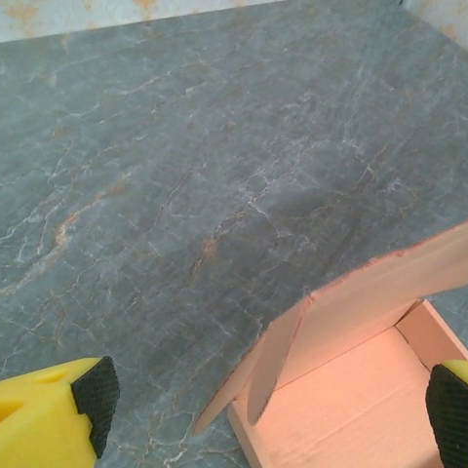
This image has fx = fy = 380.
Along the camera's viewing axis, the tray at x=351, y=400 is 26cm out.
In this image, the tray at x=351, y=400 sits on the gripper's right.
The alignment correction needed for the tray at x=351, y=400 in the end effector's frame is 5cm right and 14cm down.
